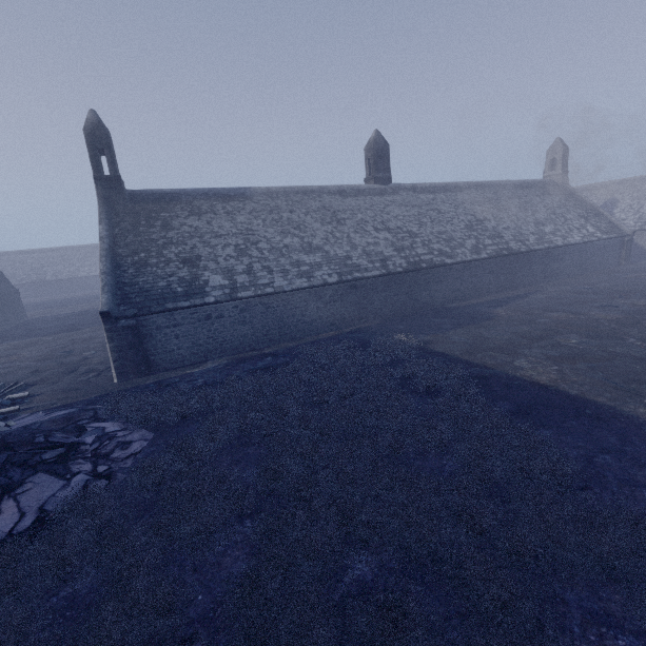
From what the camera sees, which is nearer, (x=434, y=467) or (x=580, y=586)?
(x=580, y=586)

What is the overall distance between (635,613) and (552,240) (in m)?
30.0

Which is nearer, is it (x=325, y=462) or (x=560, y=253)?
(x=325, y=462)

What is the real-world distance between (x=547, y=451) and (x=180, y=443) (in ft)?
28.8

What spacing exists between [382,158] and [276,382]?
2213 centimetres

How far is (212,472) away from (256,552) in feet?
7.18

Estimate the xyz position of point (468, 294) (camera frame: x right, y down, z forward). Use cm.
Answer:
(1045, -208, 2439)

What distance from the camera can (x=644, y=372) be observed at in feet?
36.9

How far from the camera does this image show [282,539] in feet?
19.0

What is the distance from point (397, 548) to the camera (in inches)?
223

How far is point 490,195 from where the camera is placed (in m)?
30.7

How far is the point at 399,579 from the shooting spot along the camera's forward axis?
5226 millimetres

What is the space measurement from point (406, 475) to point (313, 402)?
15.6 ft

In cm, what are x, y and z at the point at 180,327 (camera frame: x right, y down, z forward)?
(-677, 18, 1594)

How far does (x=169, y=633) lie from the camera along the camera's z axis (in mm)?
4580

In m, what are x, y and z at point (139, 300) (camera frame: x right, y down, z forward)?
(-8.38, -1.03, 15.28)

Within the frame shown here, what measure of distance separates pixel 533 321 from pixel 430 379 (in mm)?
10297

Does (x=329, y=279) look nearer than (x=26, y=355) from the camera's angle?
Yes

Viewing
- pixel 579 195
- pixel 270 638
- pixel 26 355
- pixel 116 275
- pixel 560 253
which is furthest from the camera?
pixel 579 195

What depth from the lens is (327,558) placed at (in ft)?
17.9

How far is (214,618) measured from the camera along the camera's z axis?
16.4 feet

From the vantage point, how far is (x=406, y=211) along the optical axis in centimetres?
2578

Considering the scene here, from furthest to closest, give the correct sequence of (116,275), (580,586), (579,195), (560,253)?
1. (579,195)
2. (560,253)
3. (116,275)
4. (580,586)
